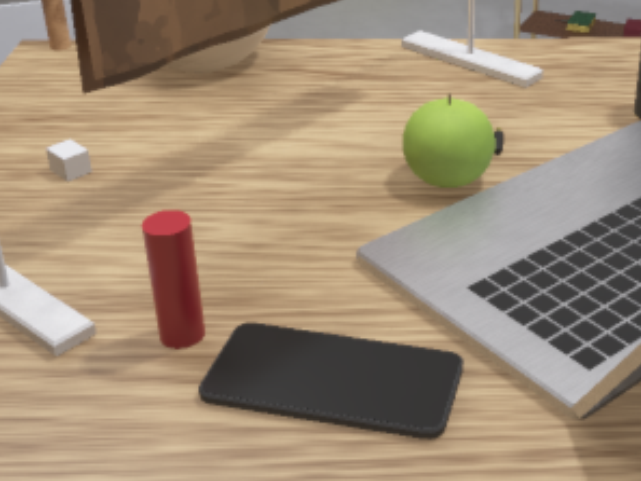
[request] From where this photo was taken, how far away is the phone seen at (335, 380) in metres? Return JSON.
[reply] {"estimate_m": 0.632}
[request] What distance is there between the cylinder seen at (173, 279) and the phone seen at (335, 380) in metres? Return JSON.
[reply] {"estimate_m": 0.118}
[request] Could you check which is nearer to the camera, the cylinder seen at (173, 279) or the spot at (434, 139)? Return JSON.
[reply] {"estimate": "cylinder seen at (173, 279)"}
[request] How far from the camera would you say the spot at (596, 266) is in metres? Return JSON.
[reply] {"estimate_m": 0.706}
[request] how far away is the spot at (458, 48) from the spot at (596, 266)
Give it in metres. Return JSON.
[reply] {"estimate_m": 0.403}
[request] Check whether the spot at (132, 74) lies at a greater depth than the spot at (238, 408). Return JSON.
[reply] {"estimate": true}
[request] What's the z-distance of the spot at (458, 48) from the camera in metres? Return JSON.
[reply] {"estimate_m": 1.041}
